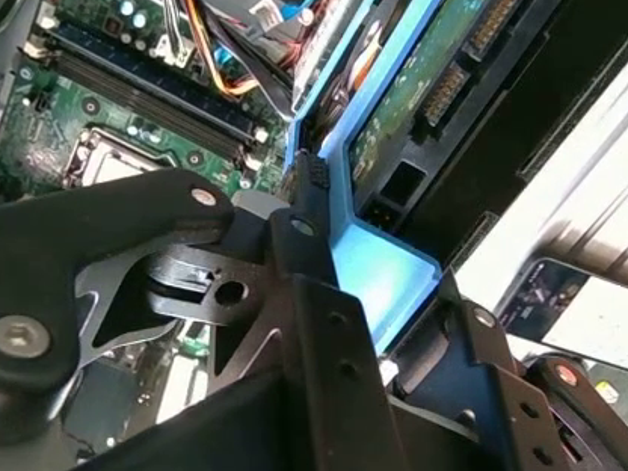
The point at <580, 224> has a depth from the camera of 46.0 centimetres.
The camera sees the point at <532, 15> at a depth of 10.5 centimetres.
The scene depth at the point at <477, 59> is 11.1 centimetres.
